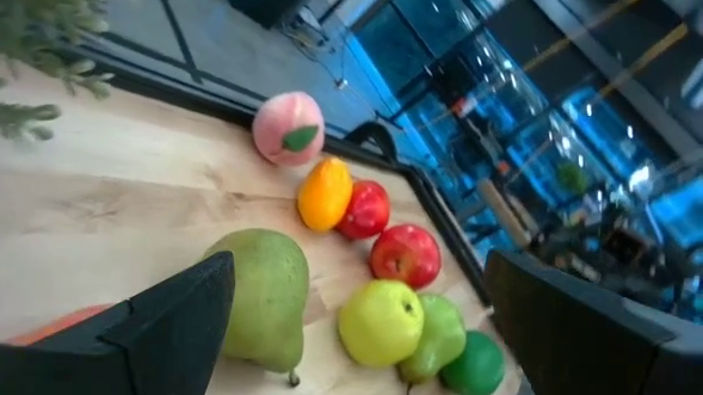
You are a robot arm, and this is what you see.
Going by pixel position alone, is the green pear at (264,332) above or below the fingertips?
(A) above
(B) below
B
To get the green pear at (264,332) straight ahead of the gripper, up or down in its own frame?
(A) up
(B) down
B
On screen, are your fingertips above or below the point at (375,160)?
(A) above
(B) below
B
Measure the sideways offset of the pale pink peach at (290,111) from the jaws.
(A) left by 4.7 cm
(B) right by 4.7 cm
A
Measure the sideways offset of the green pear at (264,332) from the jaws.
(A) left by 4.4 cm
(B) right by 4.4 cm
A
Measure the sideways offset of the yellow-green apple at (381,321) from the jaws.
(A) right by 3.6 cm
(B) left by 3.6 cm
A
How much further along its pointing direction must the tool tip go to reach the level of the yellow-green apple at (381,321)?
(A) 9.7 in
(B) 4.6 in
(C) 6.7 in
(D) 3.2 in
C
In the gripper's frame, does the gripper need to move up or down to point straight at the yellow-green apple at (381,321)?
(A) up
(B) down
B
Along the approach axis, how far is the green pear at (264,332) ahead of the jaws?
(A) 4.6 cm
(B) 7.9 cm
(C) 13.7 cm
B
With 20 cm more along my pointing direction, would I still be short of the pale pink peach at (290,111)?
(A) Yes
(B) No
A
